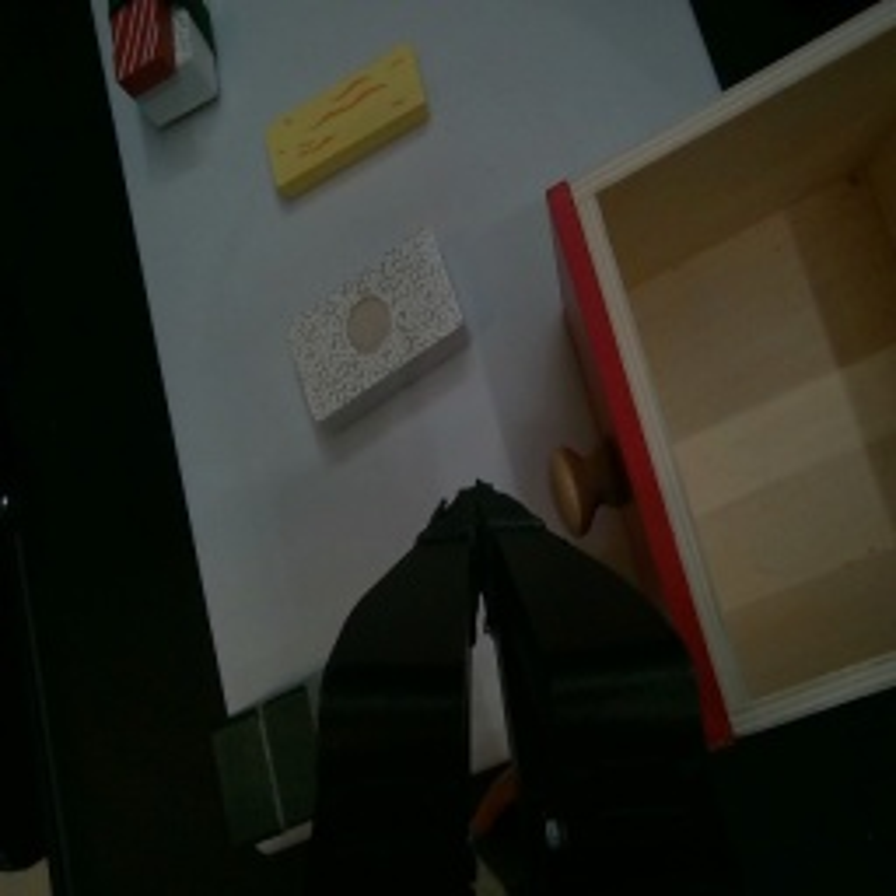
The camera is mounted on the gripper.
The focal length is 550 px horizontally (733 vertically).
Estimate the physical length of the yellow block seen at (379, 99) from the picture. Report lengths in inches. 2.9 in
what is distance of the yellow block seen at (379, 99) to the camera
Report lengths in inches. 9.7 in
